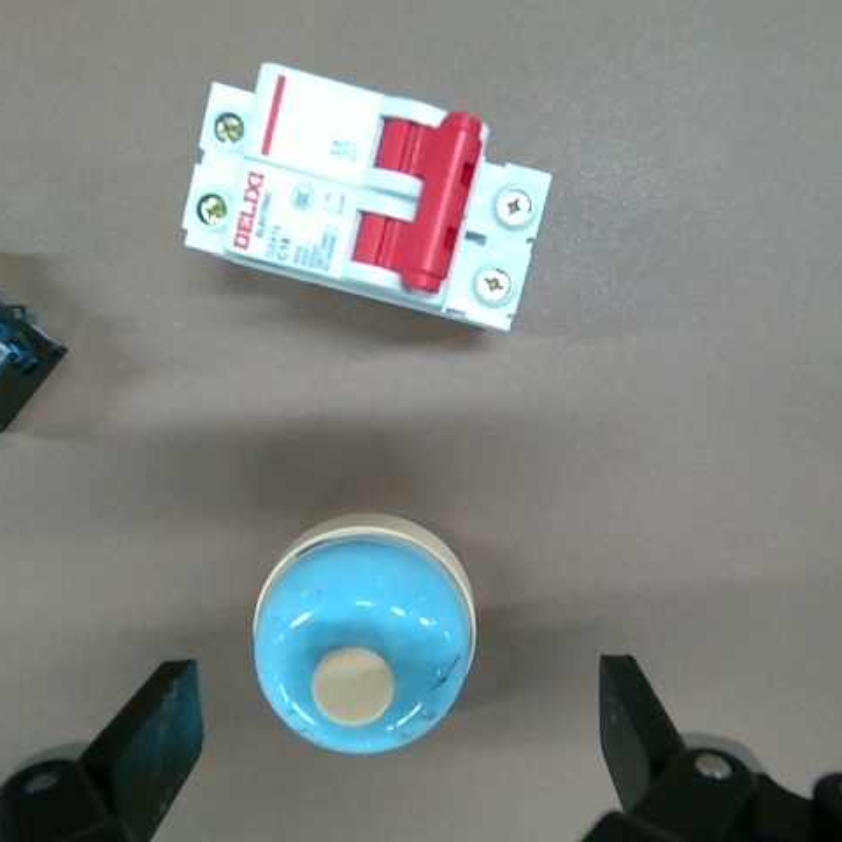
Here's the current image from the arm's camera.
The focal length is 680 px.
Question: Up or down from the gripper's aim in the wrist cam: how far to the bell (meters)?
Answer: The vertical component of the bell's offset from the gripper axis, in the wrist image, is 0.008 m up.

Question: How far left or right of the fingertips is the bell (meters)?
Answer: The side offset from the fingertips to the bell works out to 0.009 m to the left.

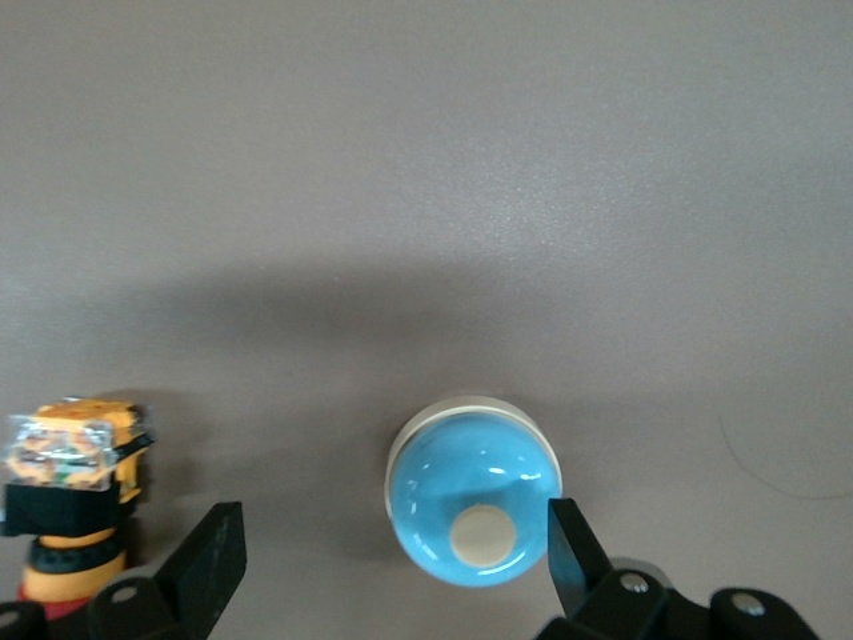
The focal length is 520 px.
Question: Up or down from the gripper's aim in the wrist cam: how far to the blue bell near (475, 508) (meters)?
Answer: The vertical component of the blue bell near (475, 508)'s offset from the gripper axis, in the wrist image, is 0.002 m up.

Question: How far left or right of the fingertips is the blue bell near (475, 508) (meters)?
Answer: The side offset from the fingertips to the blue bell near (475, 508) works out to 0.025 m to the right.

